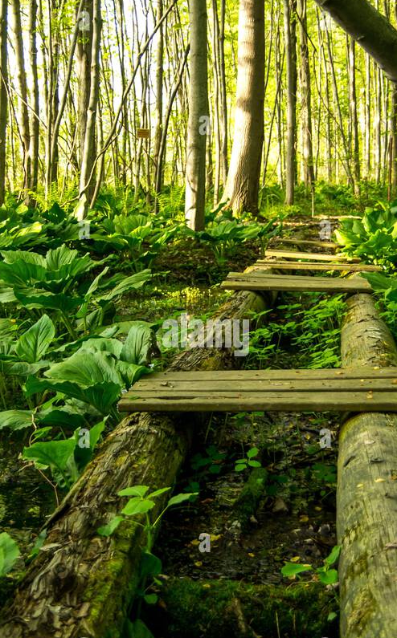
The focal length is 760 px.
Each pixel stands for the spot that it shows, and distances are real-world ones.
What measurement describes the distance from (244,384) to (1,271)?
1913mm

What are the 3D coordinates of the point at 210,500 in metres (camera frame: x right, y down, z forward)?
(0.04, 0.69, 2.88)

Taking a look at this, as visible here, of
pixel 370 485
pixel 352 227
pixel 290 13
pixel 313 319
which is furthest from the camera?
pixel 290 13

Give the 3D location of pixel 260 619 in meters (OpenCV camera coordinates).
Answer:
(0.17, 0.83, 2.04)

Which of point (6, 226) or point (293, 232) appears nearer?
point (6, 226)

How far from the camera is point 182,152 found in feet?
78.0

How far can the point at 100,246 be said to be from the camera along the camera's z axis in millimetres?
6646

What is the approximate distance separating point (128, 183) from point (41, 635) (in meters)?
16.4

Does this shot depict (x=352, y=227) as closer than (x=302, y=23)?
Yes

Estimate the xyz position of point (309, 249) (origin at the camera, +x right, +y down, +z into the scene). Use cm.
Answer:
(119, -74, 822)

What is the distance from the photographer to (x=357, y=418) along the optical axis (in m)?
2.87

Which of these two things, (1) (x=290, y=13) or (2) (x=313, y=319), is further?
(1) (x=290, y=13)

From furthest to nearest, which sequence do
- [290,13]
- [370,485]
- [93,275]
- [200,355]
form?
1. [290,13]
2. [93,275]
3. [200,355]
4. [370,485]

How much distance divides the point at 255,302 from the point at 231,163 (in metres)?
5.10

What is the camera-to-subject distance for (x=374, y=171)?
27.3 m

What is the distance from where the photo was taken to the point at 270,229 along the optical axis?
8868 millimetres

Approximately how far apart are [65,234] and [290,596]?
5136mm

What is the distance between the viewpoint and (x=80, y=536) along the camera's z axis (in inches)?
80.7

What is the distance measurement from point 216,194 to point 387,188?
11.3 feet

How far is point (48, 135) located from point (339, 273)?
16.0 feet

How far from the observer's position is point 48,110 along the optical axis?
36.8ft

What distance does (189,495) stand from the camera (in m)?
2.11

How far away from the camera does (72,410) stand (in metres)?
3.14
